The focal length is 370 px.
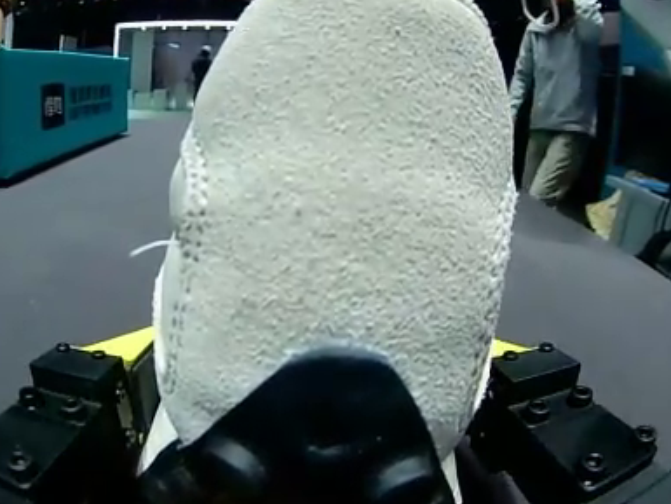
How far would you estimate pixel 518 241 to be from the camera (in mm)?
294

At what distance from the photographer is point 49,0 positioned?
3222 mm

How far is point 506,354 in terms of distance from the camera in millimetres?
81

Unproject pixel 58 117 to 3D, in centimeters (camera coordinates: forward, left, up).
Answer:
(34.3, 34.8, 15.5)

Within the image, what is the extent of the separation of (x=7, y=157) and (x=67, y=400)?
0.368m

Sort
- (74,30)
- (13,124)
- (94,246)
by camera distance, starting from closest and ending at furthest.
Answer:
(94,246) < (13,124) < (74,30)

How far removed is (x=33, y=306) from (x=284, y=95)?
0.173 m

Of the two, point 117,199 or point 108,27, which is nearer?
point 117,199

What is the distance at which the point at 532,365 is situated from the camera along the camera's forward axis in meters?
0.073

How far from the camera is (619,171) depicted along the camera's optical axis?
1038 mm

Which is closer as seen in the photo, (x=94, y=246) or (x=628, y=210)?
(x=94, y=246)

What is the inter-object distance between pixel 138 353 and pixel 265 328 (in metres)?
0.049

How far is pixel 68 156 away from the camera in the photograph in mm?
401

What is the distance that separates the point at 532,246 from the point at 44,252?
1.203 ft

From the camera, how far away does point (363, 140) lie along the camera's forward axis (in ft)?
0.178

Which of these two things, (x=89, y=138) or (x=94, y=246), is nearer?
(x=94, y=246)

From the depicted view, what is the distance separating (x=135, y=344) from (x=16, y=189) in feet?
1.094

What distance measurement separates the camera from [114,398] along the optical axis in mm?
65

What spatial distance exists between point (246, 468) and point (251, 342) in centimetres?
2.0

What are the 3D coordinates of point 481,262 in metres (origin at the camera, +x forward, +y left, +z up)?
(0.058, -0.024, -0.002)

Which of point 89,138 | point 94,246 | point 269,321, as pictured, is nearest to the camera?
point 269,321

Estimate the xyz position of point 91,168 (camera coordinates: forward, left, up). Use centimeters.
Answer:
(36.3, 29.2, 9.1)

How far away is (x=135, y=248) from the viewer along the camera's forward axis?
0.211 m
